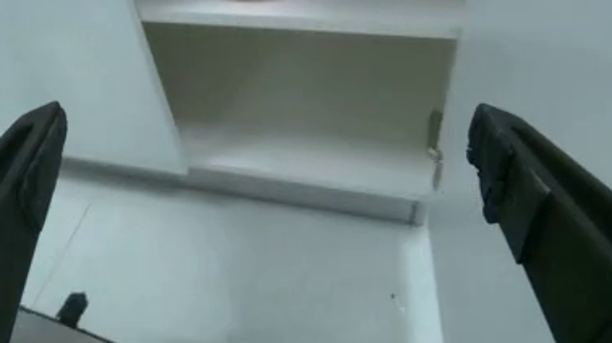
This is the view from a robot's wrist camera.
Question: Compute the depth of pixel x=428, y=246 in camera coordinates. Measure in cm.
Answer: 84.9 cm.

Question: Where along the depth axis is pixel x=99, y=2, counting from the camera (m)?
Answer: 0.577 m.

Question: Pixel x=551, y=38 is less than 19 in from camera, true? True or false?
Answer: True.

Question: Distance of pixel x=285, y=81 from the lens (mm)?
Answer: 883 mm.

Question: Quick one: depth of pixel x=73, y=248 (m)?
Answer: 0.886 m.

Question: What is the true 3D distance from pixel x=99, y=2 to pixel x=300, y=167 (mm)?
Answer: 376 mm.

